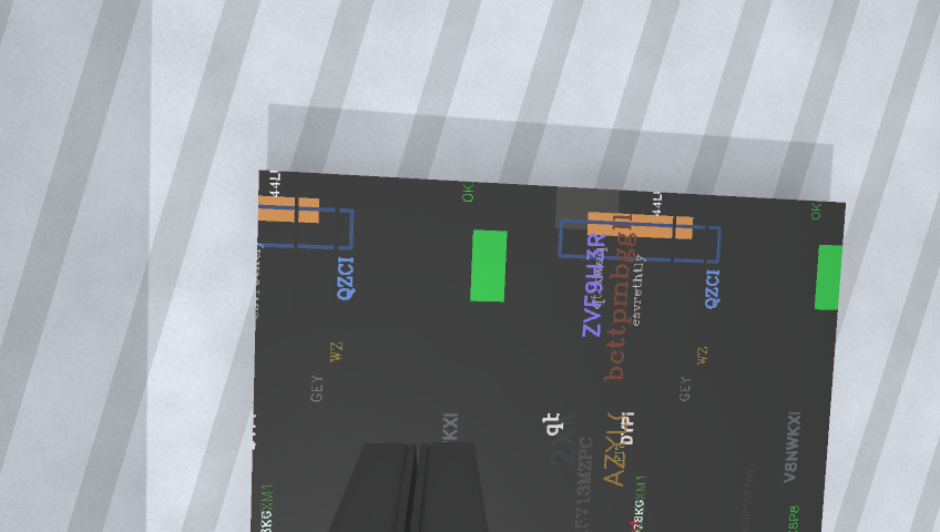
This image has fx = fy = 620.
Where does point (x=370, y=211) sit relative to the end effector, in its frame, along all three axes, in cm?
Left: 2.0 centimetres, up: 2.3 centimetres and forward: 8.3 centimetres

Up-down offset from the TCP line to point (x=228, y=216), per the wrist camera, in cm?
Up: 2.0 centimetres

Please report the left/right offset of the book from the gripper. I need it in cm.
Right: 3.1 centimetres

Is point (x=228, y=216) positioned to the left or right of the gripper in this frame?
Left

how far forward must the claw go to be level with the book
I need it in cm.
7.8 centimetres

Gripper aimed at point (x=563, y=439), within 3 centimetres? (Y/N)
N

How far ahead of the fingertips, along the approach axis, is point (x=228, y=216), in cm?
8.7 centimetres

